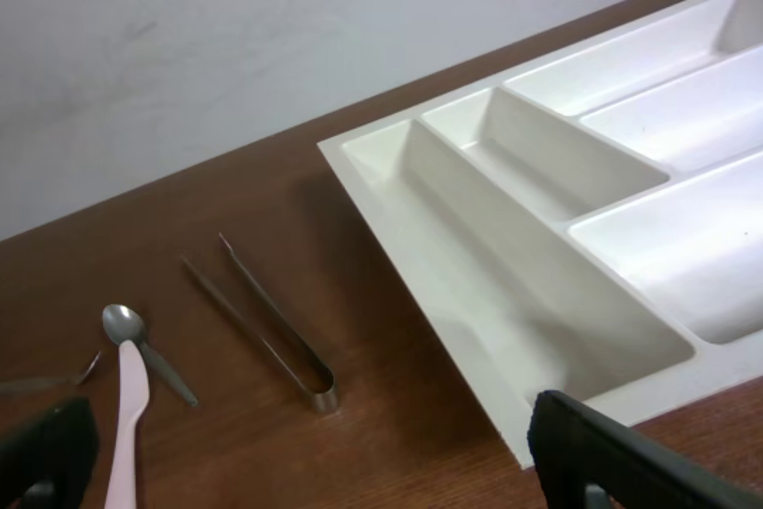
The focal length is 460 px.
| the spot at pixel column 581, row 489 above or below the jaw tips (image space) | Below. |
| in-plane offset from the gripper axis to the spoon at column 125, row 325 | 0.154 m to the left and 0.141 m down. |
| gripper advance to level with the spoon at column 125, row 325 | 0.235 m. |
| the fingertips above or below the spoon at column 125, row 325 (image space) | Below. |
